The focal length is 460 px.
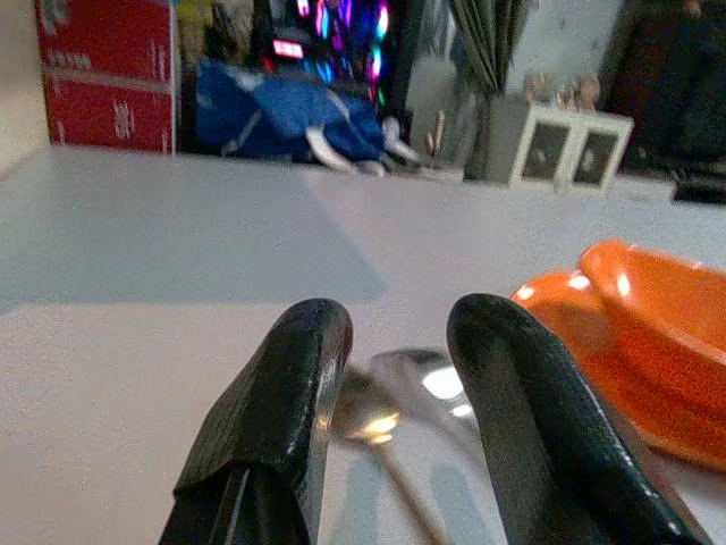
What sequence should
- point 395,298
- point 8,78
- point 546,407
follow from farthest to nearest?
point 8,78 → point 395,298 → point 546,407

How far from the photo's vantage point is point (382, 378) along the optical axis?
0.257 metres

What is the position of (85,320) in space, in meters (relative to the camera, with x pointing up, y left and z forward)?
(-0.029, 0.166, 0.270)

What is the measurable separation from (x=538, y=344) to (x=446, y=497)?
0.142m

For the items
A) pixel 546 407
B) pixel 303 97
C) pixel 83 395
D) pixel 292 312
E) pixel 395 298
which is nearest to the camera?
pixel 546 407

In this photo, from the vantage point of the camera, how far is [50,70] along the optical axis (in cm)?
59.9

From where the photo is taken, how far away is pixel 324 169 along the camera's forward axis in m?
0.764

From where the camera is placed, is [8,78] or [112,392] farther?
[8,78]

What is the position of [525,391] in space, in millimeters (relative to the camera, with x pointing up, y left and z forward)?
(-18, -24, 68)

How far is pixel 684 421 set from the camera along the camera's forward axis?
0.246 m

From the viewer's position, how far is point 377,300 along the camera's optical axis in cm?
35.0

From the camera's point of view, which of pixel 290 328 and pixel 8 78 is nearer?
pixel 290 328

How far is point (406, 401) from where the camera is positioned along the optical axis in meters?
0.242

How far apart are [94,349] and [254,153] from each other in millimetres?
625

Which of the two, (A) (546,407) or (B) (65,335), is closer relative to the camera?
(A) (546,407)

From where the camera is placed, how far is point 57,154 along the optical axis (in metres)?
0.590

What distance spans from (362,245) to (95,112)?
0.457m

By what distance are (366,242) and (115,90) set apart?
44.5cm

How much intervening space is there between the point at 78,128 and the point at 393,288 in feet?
1.774

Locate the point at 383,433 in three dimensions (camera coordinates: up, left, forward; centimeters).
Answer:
(-7.8, -0.8, 22.0)

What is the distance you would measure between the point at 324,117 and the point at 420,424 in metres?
0.725

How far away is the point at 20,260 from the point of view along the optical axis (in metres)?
0.328

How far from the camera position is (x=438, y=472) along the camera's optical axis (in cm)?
20.2
